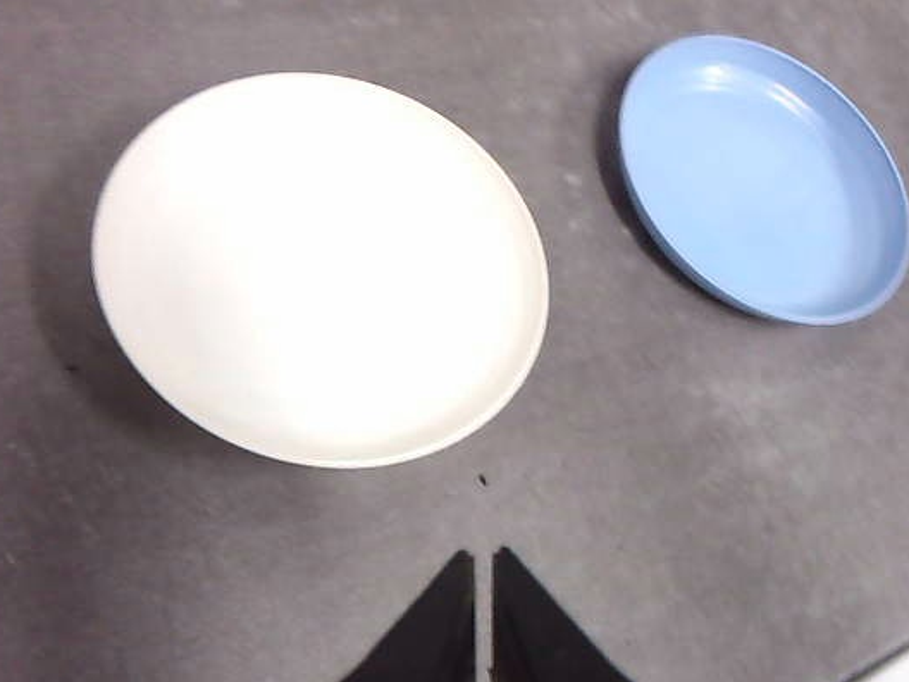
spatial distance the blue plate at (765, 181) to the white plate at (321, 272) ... 29.0 centimetres.
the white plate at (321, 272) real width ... 20.4 centimetres.
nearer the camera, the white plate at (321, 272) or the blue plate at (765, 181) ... The white plate.
